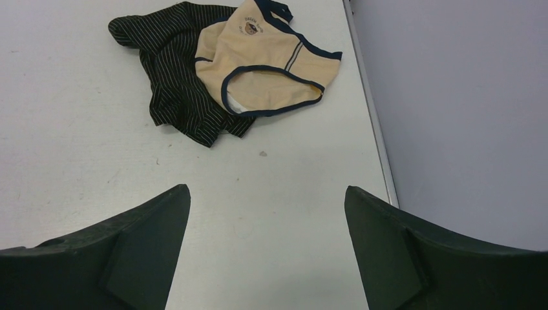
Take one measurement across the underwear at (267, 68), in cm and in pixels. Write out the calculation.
True span ≈ 19.6 cm
Edge pixels: (214, 23), (310, 104)
Span in pixels = √((310 − 214)² + (104 − 23)²) = 126 px
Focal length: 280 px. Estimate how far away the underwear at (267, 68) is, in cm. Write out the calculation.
Distance from the camera = focal length × true span ÷ span in pixels = 280 × 19.6 ÷ 126 = 43.6 cm
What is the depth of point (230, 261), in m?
0.357
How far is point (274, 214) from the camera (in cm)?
38.5
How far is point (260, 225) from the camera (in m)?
0.377
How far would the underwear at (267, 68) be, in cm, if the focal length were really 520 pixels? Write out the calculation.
Distance from the camera = focal length × true span ÷ span in pixels = 520 × 19.6 ÷ 126 = 80.9 cm
